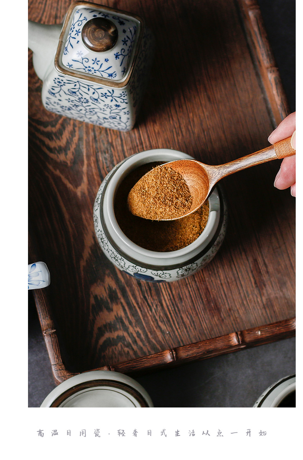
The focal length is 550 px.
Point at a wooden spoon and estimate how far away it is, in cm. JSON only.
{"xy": [213, 174], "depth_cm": 39.4}
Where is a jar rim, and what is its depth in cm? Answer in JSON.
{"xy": [126, 240], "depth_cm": 39.0}
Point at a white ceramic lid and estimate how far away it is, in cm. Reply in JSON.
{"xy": [99, 391], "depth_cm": 39.6}
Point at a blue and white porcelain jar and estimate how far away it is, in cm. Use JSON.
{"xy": [147, 257], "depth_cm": 39.0}
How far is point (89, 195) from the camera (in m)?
0.451
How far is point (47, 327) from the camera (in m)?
0.423
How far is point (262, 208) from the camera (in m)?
0.460
